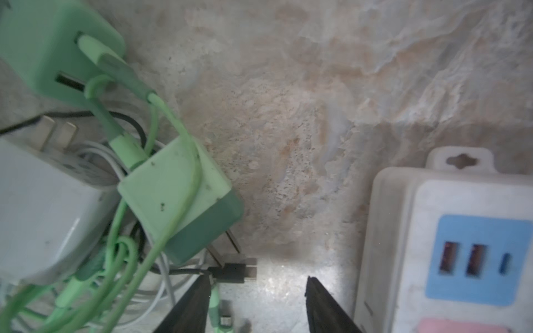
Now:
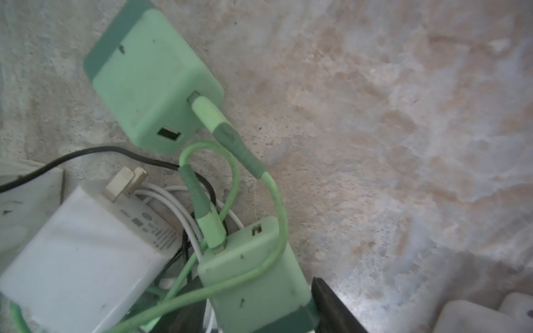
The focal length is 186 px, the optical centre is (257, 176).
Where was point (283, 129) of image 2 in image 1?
[190, 53]
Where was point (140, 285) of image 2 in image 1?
[78, 217]
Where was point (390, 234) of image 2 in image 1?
[310, 126]
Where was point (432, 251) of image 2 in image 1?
[352, 131]
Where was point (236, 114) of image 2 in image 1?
[144, 51]
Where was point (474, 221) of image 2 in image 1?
[382, 90]
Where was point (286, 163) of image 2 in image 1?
[201, 85]
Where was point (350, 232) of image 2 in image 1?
[274, 134]
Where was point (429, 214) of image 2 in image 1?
[340, 96]
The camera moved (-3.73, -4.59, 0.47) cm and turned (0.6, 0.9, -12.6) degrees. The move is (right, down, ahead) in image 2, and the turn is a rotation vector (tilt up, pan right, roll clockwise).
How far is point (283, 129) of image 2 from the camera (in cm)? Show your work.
Same point in image 1: (190, 53)
Lens distortion: small, but non-square pixels can throw off triangulation
Depth: about 9.8 cm
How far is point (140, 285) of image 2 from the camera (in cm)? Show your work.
Same point in image 1: (78, 217)
Lens distortion: small, but non-square pixels can throw off triangulation
Depth: about 8.3 cm
